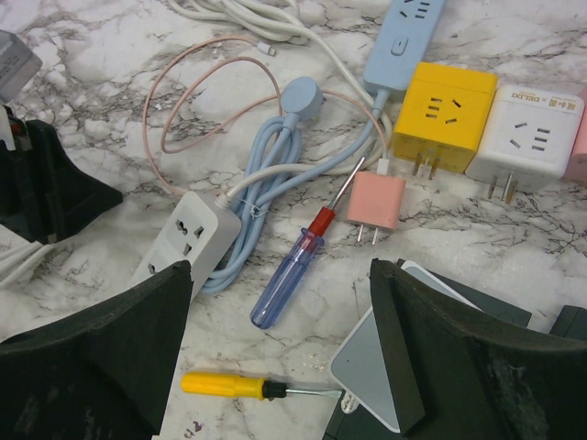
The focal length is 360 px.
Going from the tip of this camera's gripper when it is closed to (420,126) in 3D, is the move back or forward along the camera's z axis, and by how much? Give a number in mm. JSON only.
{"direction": "forward", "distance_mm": 111}

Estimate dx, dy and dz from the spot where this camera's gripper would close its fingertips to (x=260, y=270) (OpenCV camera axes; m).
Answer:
(-0.028, 0.026, 0.188)

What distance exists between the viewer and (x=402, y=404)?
10.8 centimetres

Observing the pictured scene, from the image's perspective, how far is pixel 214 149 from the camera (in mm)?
370

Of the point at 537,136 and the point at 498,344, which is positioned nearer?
the point at 498,344

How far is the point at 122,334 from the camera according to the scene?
90mm

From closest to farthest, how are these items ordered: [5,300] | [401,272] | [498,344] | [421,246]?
[498,344] < [401,272] < [421,246] < [5,300]

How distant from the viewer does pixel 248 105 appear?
368mm

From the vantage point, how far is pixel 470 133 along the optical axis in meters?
0.250

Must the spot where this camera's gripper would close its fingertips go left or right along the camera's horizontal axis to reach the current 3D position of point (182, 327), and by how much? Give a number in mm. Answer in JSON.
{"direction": "left", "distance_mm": 38}

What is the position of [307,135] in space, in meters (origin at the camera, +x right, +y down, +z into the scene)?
(0.011, -0.084, 0.345)

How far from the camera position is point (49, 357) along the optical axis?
64 millimetres

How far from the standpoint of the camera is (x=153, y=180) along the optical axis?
15.09 inches

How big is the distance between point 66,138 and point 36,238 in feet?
0.627

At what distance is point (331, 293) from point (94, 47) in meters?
0.411

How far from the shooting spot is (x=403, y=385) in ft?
0.350

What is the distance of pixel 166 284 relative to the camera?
0.120 metres

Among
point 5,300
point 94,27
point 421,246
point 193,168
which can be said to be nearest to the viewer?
point 421,246

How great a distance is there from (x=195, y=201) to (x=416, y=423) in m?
0.244

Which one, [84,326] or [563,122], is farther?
[563,122]

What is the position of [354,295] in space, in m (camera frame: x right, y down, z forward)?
(0.050, 0.063, 0.311)

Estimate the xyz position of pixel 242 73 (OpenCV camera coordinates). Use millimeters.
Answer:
(-56, -156, 375)

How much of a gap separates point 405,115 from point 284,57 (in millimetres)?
164

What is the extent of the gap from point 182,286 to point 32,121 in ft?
0.728

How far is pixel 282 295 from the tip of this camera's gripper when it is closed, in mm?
168

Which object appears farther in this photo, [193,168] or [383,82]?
[193,168]

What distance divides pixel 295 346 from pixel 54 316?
0.902 ft
